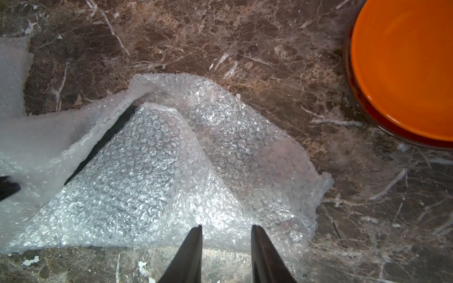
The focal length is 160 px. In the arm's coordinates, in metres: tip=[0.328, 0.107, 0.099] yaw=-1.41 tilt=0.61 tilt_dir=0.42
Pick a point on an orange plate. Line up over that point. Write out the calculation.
Orange plate: at (401, 42)
Spot straight below the gripper: (236, 209)
Gap right in the picture ≈ 0.157 m
Gap up in the picture ≈ 0.148 m
Picture right, in the arm's axes = (cos(yaw), sin(yaw)) = (cos(-1.41), sin(-1.41)) = (0.160, -0.987)
Picture up, in the arm's axes = (-sin(yaw), cos(yaw)) = (0.987, 0.160)
Move = gap right × picture right + gap up × picture up = 0.157 × (0.160, -0.987) + 0.148 × (0.987, 0.160) = (0.171, -0.131) m
Target = tip + move = (0.328, 0.107) + (0.171, -0.131) = (0.499, -0.024) m
Length of the move = √(0.171² + (-0.131)²) = 0.215 m
Already lined up (within 0.02 m)? 0.215 ≥ 0.02, so no
